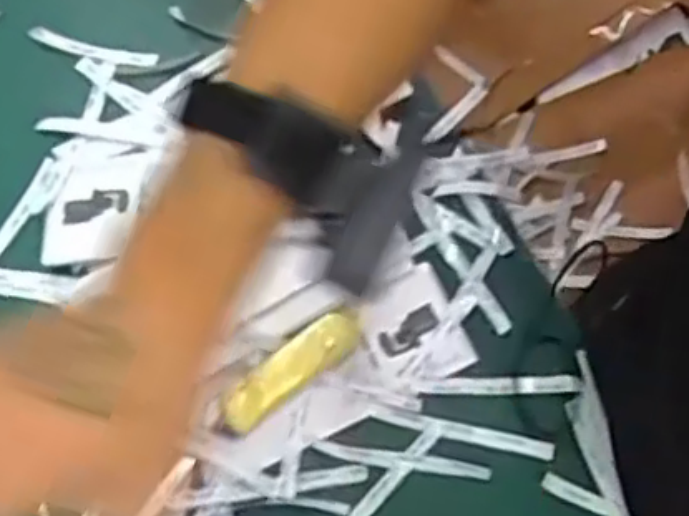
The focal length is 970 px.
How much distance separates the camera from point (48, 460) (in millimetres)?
327

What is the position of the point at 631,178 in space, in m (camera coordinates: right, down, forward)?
(0.282, -0.078, 0.924)

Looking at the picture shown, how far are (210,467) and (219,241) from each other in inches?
12.35

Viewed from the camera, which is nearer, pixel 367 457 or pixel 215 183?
pixel 215 183

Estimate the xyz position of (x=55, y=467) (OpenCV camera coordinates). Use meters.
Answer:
(-0.090, 0.066, 0.328)

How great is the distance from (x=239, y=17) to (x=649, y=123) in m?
0.436

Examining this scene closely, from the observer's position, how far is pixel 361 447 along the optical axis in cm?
64.5

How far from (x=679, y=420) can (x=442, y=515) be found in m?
0.181

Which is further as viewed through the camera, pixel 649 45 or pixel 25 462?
pixel 649 45

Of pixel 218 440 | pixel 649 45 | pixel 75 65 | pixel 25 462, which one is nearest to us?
pixel 25 462

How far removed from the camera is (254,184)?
0.355 meters

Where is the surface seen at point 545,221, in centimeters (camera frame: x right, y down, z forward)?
(18.6, -3.3, 87.9)

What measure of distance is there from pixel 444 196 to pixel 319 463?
0.660 ft

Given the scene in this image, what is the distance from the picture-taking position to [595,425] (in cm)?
64.2

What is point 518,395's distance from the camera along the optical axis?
65.4 centimetres

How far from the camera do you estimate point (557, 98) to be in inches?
36.14

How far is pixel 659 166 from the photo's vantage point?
0.929 m

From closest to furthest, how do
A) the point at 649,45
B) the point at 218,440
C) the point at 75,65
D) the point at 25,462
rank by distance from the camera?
the point at 25,462 → the point at 218,440 → the point at 75,65 → the point at 649,45

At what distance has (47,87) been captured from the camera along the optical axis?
705mm

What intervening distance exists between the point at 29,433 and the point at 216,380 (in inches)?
12.51

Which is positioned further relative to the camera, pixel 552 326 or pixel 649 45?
pixel 649 45

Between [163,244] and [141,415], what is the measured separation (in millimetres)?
58

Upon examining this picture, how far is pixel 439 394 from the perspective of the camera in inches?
25.68
